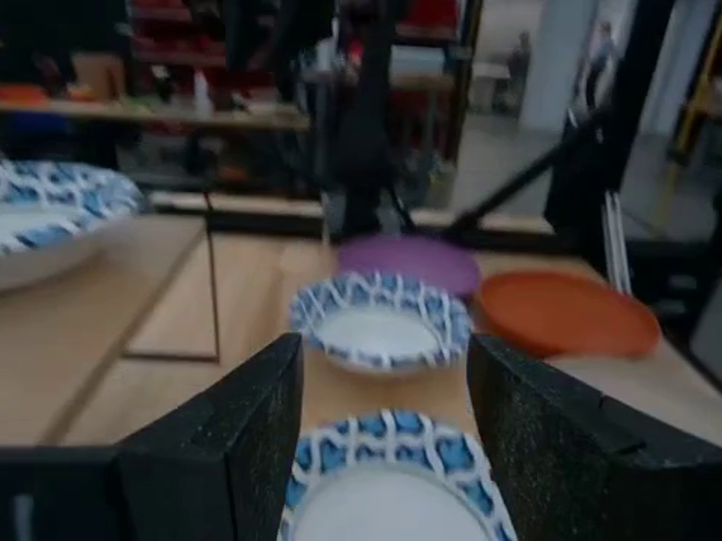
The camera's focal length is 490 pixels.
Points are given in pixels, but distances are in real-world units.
How far is the point at column 322, row 56 to the point at column 232, row 508? No need to be exact. Tell me briefly.

About 2.94m, straight-line.

Checking: how far is the point at column 322, row 56 from my camera right now? No need to be exact. Answer in a sentence.

Its depth is about 2.72m.

I'd like the distance from the camera to the point at column 232, row 508. No need to be exact. Tell me briefly.

Roughly 0.06m from the viewpoint.

I'm trying to tell which is farther from the camera, the point at column 274, row 350 or the point at column 370, row 298. Answer in a sentence.

The point at column 370, row 298 is the farther one.

Which has the lower depth value, the point at column 125, row 359 or the point at column 2, row 439? Answer in a sentence.

The point at column 2, row 439 is nearer.

how about the point at column 528, row 209, is it farther than 1.4m from the camera

nope

